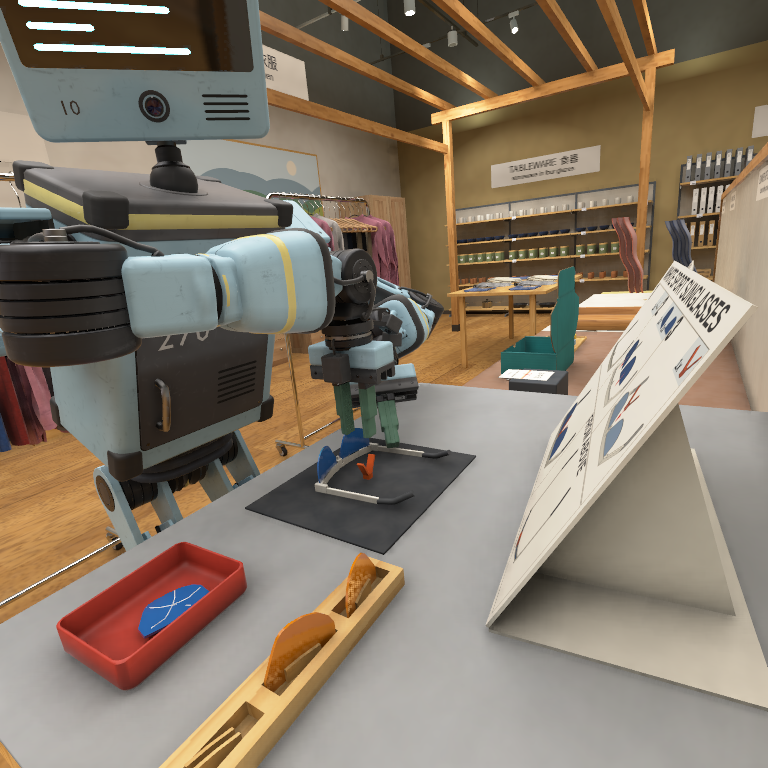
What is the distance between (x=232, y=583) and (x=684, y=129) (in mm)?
7665

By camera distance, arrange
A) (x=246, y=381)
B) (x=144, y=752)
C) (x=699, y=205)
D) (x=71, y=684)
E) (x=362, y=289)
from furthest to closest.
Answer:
1. (x=699, y=205)
2. (x=246, y=381)
3. (x=362, y=289)
4. (x=71, y=684)
5. (x=144, y=752)

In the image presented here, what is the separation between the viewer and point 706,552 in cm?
36.7

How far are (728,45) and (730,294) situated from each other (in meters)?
7.658

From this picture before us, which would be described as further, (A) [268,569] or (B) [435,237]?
(B) [435,237]

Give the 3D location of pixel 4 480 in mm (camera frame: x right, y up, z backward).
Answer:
(-2446, -622, -2968)

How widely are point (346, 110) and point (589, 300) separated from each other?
5734 millimetres

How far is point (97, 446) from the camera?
0.786m

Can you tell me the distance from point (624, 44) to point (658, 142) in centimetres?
381.6

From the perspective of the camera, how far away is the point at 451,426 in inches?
32.48

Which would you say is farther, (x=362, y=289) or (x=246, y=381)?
(x=246, y=381)

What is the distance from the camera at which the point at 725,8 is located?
544.6cm

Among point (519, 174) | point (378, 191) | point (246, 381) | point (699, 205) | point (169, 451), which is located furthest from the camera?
point (378, 191)

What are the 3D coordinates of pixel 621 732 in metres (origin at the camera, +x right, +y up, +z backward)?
(0.153, -0.224, -0.296)

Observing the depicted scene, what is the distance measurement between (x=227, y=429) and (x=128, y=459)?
0.660 feet

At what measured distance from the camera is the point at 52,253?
328mm

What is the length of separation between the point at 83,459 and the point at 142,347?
3.084 meters

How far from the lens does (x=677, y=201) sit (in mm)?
6197

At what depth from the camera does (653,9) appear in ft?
19.003

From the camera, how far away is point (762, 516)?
0.497 meters

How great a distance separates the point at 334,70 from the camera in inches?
259.95

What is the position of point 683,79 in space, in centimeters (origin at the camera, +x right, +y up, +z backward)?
(378.7, 385.1, -582.3)

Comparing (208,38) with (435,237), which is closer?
(208,38)
